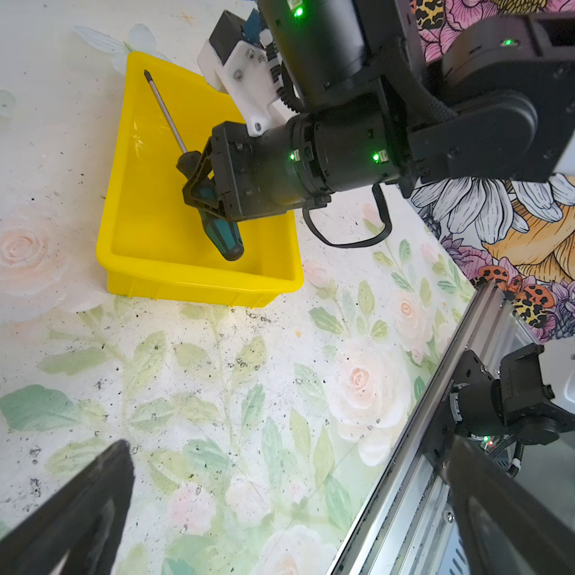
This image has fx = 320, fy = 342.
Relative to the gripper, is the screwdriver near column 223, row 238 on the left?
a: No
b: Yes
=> b
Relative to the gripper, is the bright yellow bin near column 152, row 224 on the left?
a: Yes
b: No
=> a
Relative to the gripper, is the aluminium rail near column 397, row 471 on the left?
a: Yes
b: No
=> b
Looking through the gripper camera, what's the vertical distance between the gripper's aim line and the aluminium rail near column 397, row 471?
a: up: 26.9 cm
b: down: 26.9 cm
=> b
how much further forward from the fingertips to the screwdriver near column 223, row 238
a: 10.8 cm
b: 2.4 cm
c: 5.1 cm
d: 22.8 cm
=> d
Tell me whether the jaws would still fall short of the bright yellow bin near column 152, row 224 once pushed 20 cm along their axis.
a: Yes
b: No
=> a
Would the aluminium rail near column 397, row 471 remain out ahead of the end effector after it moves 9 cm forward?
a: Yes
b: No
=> a
